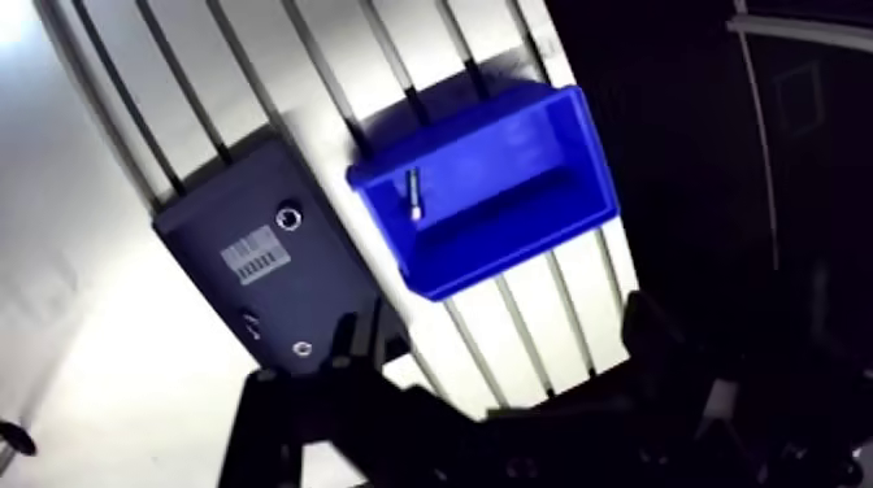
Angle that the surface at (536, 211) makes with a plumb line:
8°
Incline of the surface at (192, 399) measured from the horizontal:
0°
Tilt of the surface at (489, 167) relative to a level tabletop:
2°
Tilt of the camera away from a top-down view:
25°
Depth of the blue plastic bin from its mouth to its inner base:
2.8 inches
